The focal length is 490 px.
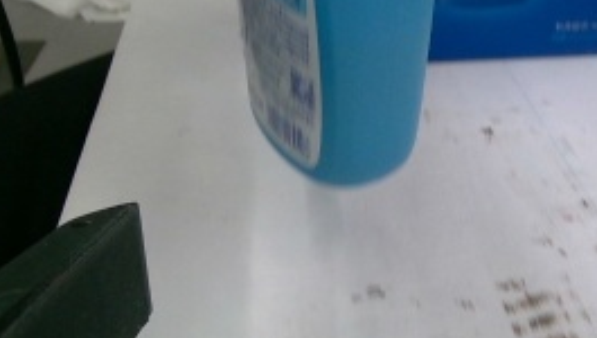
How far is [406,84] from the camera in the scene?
155mm

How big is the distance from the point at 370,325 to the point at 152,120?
7.85 inches

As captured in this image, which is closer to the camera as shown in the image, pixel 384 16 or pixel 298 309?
pixel 384 16

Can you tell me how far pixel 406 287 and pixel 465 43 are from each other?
8.25 inches

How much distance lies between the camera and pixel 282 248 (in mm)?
255

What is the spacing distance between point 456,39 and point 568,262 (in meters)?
0.187

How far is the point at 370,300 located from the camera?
0.231 metres

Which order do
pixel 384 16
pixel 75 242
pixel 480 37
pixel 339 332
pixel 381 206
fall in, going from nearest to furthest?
pixel 75 242 → pixel 384 16 → pixel 339 332 → pixel 381 206 → pixel 480 37

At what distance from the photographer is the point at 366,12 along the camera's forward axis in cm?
13.5

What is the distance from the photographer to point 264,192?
11.13 inches

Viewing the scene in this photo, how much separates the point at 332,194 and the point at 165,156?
0.350ft

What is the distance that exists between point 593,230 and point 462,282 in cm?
8.5

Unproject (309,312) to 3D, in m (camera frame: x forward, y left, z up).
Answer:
(0.228, -0.006, -0.068)

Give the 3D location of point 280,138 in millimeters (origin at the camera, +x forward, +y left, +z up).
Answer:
(175, 6, 11)

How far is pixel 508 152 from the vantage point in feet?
0.982

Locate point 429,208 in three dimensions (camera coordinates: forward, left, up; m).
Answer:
(0.270, -0.074, -0.022)

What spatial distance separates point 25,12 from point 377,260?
1821mm

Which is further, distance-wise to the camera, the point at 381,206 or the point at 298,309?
the point at 381,206

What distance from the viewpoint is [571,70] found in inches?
14.19

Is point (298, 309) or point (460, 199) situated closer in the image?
point (298, 309)

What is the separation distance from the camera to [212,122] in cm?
32.8

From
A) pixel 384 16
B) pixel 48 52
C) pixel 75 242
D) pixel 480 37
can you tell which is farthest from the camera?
pixel 48 52

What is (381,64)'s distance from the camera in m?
0.146
